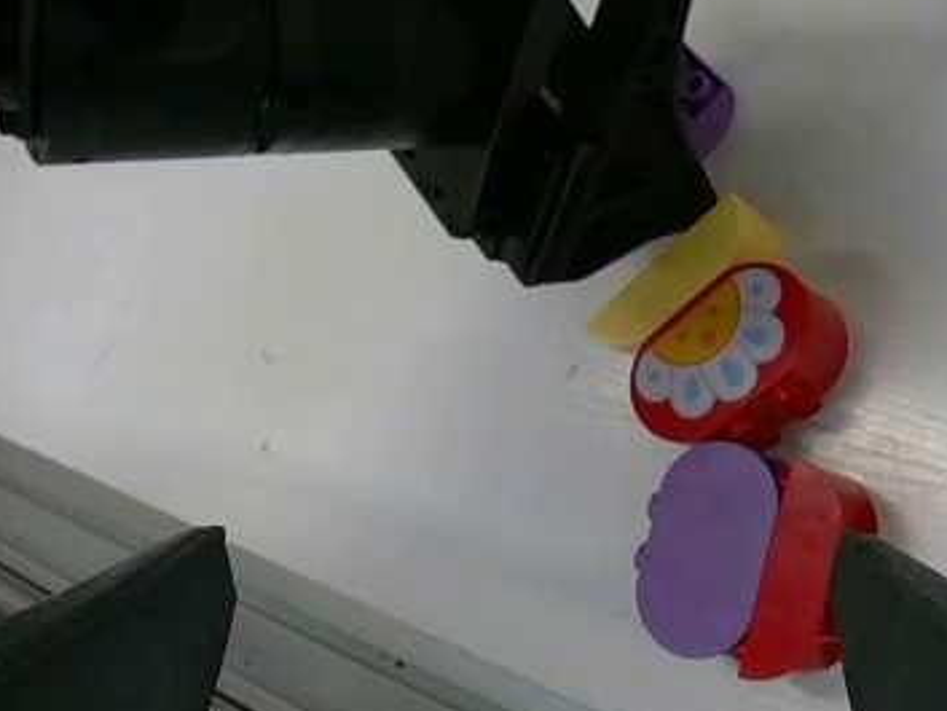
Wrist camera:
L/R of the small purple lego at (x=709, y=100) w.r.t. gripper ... right
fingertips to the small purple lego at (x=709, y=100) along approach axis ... 8.5 in
